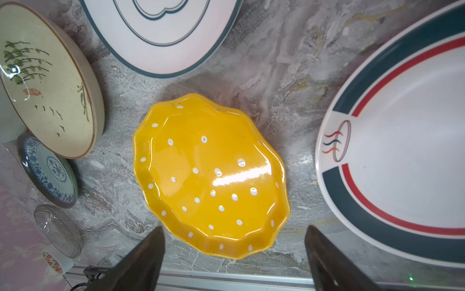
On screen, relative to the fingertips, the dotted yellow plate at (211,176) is higher.
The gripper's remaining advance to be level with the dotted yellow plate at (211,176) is 3.8 in.
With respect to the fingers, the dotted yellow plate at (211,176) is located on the left.
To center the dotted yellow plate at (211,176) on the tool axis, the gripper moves 1.0 in left and 1.4 in down.
